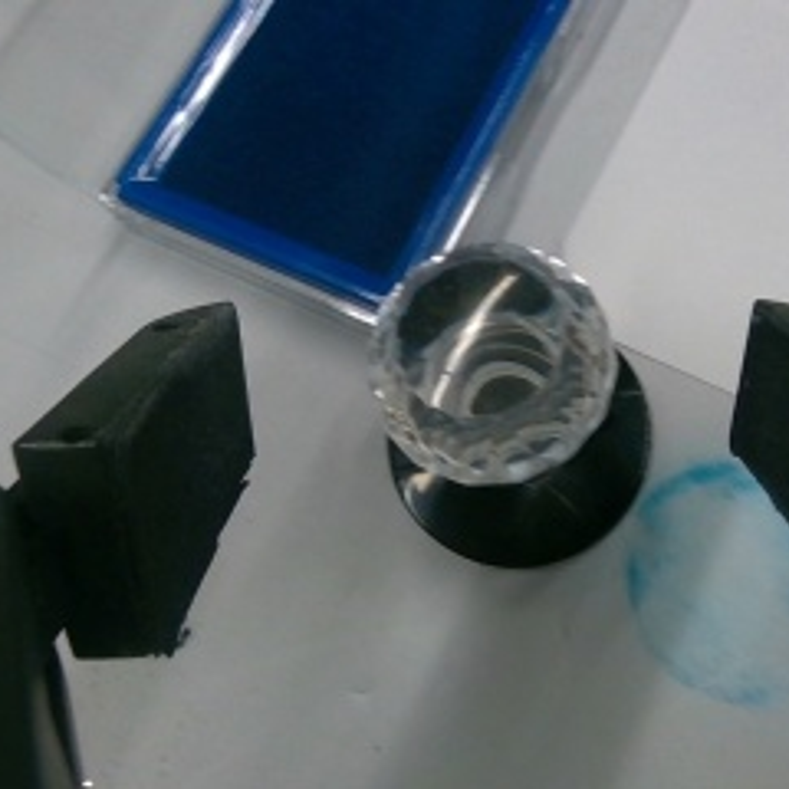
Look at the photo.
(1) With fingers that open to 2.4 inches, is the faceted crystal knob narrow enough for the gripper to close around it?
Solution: yes
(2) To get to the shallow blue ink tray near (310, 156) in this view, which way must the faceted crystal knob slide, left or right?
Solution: left
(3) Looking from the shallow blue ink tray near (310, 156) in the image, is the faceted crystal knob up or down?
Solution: down
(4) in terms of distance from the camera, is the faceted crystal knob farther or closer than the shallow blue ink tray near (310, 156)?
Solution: closer
